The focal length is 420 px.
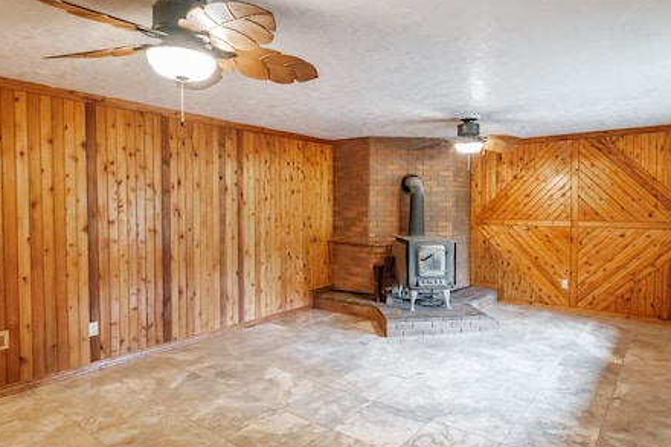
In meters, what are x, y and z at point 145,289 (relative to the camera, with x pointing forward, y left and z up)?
(4.37, 1.83, -0.64)

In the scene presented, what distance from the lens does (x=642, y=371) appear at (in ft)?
11.0

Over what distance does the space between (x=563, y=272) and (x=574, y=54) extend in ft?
12.7

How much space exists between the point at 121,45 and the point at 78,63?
58 cm

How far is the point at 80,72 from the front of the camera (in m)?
3.29

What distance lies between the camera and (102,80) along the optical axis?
11.4ft

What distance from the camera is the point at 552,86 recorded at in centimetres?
318

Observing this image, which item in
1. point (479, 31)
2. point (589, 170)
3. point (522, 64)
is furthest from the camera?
point (589, 170)

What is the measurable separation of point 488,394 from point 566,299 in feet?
10.4

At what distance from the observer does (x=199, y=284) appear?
4.79 meters

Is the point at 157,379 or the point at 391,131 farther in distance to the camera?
the point at 391,131

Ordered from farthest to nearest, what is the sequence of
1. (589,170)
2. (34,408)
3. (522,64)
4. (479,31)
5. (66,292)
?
1. (589,170)
2. (66,292)
3. (34,408)
4. (522,64)
5. (479,31)

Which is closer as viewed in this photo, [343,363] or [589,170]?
[343,363]

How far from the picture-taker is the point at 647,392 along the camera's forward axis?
9.69 feet

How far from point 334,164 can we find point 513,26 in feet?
13.7

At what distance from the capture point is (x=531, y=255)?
5.76m

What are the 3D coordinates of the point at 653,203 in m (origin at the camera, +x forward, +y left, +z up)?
(4.76, -3.94, 0.25)

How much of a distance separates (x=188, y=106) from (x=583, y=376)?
4383 mm

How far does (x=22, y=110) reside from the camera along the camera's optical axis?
3.61 metres

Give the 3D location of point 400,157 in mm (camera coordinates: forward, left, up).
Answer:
(5880, -953, 940)

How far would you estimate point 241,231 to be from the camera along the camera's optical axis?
17.0 ft

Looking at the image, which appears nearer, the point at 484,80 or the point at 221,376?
the point at 484,80

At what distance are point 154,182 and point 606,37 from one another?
4033mm
